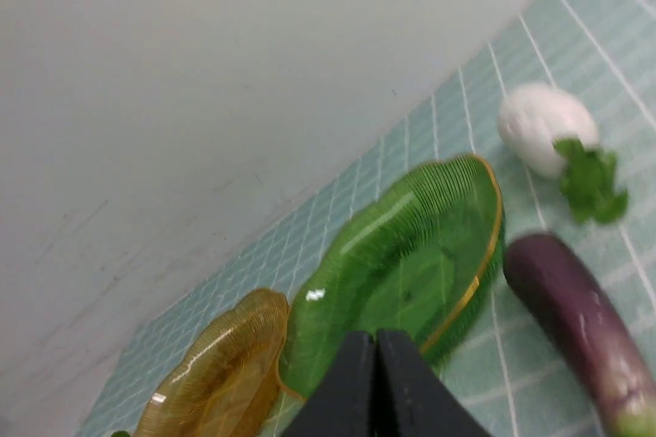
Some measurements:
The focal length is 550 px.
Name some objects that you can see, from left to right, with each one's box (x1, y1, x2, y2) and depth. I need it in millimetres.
1. brown bowl: [134, 288, 289, 437], 650 mm
2. green bowl: [279, 155, 504, 400], 527 mm

